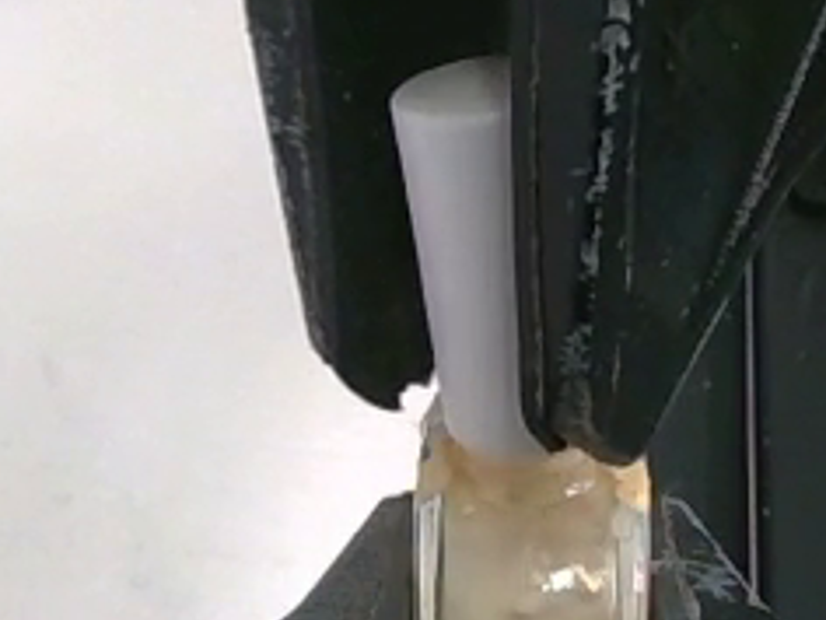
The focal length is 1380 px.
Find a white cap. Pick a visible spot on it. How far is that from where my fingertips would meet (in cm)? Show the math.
Where the fingertips would meet: pixel (538, 530), depth ≈ 14.9 cm
White cap: pixel (449, 113), depth ≈ 10.0 cm
Forward = object depth - fingertip depth = 10.0 - 14.9 = -4.9 cm
Right of the fingertips ≈ -0.6 cm
Down from the fingertips ≈ -3.6 cm
Distance = √(forward² + right² + down²) = √((-4.9)² + (-0.6)² + (-3.6)²) = 6.1 cm
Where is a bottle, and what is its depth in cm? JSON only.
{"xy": [526, 534], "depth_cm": 11.4}
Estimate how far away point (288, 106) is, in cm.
10.5
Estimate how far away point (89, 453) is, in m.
0.41
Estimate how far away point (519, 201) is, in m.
0.10
